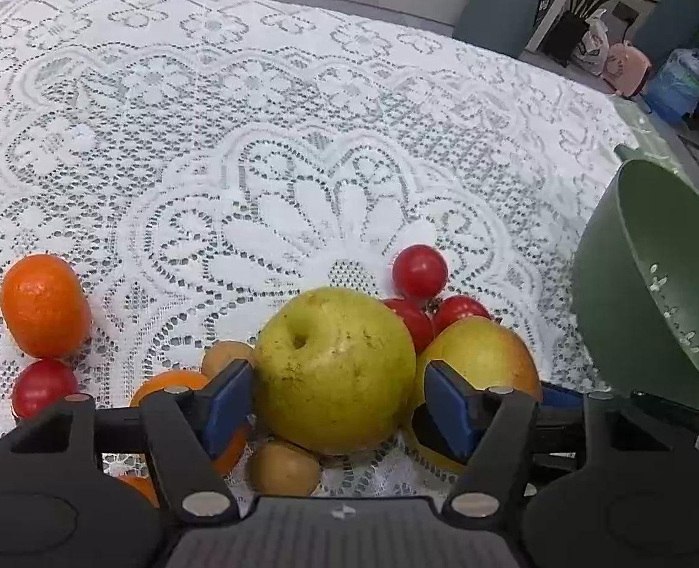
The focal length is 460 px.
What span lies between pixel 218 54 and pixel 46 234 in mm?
202

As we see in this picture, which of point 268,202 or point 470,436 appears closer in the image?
point 470,436

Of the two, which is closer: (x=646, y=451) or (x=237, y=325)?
(x=646, y=451)

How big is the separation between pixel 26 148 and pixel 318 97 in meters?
0.209

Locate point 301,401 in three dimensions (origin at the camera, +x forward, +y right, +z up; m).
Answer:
(0.149, -0.016, -0.039)

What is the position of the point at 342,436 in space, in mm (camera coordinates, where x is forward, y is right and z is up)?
(154, -2, -53)

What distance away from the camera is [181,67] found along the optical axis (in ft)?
0.975

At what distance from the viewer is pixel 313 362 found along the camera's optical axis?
14.8cm

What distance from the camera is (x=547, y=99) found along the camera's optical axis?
0.453m

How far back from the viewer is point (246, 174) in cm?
26.2

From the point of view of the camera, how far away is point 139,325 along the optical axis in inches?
7.65

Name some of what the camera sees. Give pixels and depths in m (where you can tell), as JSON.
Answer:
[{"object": "lace-covered table", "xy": [279, 129]}, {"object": "green colander", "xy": [678, 295], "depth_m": 0.321}, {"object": "red-yellow apple", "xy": [482, 350], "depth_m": 0.178}, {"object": "yellow-green apple", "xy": [334, 368], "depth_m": 0.148}]

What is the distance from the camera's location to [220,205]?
24.4 cm

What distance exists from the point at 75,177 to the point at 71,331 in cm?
11.2

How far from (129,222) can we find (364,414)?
159mm

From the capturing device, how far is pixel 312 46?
360mm

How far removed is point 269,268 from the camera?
233 mm

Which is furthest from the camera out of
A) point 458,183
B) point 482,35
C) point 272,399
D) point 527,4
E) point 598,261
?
point 482,35
